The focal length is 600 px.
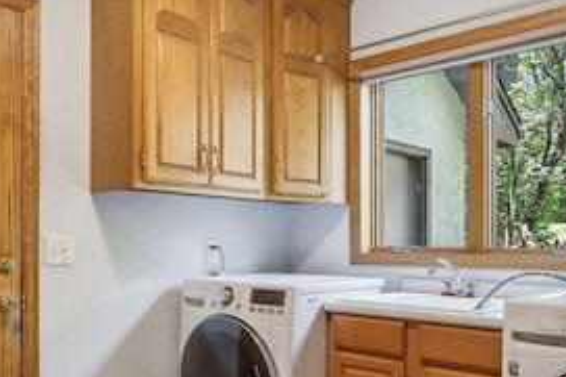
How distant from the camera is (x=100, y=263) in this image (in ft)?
7.92

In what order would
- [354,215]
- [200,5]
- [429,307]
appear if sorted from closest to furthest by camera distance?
[429,307] < [200,5] < [354,215]

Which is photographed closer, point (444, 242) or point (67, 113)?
point (67, 113)

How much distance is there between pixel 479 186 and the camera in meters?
2.64

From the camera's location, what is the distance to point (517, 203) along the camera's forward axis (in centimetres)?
262

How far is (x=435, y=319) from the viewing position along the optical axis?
6.64 feet

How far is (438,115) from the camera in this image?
2.95 metres

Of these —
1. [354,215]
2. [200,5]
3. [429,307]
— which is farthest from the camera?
[354,215]

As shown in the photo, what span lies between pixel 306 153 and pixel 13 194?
4.28 ft

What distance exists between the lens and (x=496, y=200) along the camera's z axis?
265cm

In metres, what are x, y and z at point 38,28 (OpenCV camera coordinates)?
(-0.91, -0.59, 2.27)

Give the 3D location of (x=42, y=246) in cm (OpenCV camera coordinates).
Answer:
(-91, 22, 223)

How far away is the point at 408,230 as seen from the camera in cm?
303

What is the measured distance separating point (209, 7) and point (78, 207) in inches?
38.2

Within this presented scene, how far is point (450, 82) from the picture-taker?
2871 millimetres

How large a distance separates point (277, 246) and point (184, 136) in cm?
106

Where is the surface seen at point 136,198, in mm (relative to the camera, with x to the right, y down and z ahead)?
(-630, 52, 2559)

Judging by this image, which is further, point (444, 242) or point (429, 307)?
point (444, 242)

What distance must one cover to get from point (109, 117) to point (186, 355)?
1057mm

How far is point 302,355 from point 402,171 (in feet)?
4.08

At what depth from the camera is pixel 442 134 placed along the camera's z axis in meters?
2.91

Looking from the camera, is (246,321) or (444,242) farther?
(444,242)

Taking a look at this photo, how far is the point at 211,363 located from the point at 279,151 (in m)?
0.98
